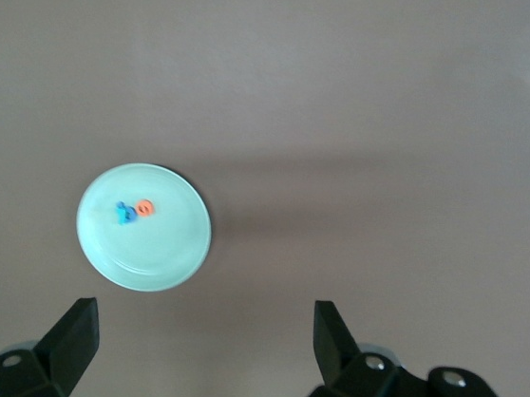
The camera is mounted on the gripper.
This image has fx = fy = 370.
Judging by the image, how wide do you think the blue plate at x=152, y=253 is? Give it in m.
roughly 0.20 metres
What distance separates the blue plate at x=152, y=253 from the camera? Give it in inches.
Roughly 22 inches.
